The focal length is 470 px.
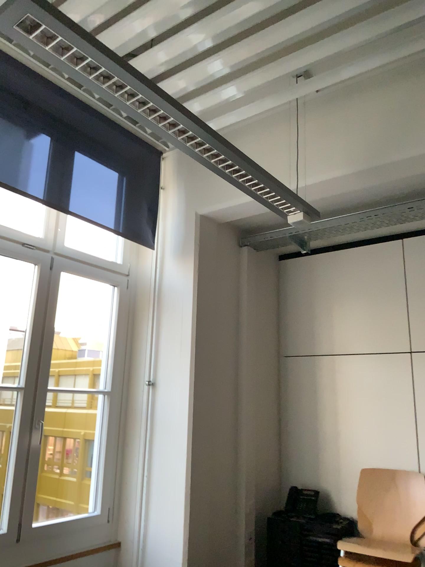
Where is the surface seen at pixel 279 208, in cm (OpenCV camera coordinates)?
(31, -32, 220)

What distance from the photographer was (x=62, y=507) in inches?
135

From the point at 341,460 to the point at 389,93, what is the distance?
242cm

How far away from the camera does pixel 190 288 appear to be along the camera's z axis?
309cm

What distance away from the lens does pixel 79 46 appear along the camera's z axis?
4.26 ft

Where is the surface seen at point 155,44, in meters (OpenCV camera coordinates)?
(-0.26, -1.08, 2.20)

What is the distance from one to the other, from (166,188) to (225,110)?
2.88ft

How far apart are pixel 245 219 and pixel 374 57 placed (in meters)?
1.38

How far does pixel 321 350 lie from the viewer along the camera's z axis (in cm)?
362

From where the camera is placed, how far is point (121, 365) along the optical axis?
3221 millimetres

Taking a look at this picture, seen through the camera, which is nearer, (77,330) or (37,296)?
(37,296)

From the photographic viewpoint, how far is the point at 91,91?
144cm

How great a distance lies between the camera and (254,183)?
6.82ft

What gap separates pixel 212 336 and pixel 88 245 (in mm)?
1043

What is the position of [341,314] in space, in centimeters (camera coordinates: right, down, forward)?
(98, 28, 359)

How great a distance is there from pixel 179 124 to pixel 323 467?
2.75 metres

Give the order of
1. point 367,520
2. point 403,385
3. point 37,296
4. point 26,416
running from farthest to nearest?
point 403,385 > point 367,520 > point 37,296 > point 26,416

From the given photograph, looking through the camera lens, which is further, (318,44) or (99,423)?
(99,423)

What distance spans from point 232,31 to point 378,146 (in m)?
0.98

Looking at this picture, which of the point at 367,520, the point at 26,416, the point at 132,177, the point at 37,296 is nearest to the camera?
the point at 26,416

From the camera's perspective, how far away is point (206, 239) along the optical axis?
10.9ft

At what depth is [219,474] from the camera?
3078 mm

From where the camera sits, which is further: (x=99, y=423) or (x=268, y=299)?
(x=268, y=299)
